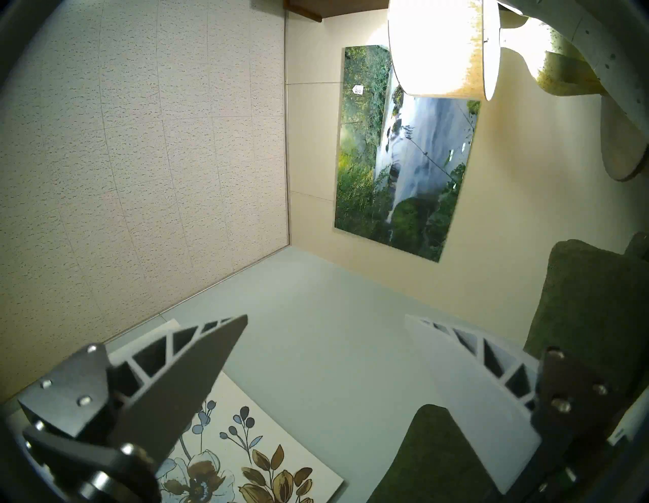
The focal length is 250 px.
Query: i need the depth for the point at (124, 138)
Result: approximately 1.03 m
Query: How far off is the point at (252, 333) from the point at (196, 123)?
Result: approximately 1.24 m
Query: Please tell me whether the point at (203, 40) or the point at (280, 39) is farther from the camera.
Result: the point at (280, 39)
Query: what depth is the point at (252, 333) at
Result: approximately 1.37 m
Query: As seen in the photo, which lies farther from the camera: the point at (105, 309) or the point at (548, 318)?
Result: the point at (105, 309)
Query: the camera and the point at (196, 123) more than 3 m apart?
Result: no
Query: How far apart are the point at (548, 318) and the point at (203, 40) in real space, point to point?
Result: approximately 1.84 m
